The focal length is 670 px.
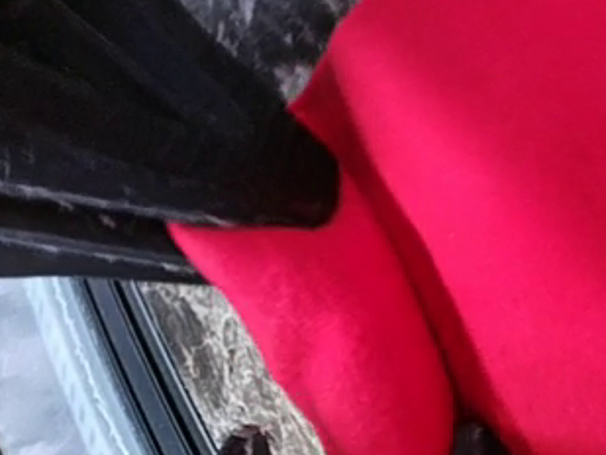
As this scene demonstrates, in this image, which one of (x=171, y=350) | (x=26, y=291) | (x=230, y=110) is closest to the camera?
(x=230, y=110)

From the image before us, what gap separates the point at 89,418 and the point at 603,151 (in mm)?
248

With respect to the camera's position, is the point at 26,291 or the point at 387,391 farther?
the point at 26,291

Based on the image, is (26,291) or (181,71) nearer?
(181,71)

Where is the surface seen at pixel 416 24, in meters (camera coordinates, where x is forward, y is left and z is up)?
(0.077, -0.013, 0.024)

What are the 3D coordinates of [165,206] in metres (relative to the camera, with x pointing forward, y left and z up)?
(0.079, 0.016, 0.002)

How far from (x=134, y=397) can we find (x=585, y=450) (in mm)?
177

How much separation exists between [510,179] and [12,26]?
0.071 metres

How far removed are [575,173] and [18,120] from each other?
0.058 metres

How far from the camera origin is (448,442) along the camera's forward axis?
8.1 cm

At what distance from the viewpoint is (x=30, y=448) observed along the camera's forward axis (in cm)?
43.2

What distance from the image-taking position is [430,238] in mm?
81

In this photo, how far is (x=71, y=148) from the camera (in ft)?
0.234

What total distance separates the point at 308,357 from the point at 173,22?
0.161ft

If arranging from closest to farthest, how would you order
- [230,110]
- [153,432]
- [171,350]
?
[230,110] → [171,350] → [153,432]

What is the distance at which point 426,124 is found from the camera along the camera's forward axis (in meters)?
0.077

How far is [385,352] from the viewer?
0.081 meters

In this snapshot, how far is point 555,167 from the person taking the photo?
66mm

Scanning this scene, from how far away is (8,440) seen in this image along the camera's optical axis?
535 millimetres

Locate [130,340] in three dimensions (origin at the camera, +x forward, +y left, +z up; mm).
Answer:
(205, 54, -35)

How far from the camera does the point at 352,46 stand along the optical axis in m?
0.085

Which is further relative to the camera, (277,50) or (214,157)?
(277,50)
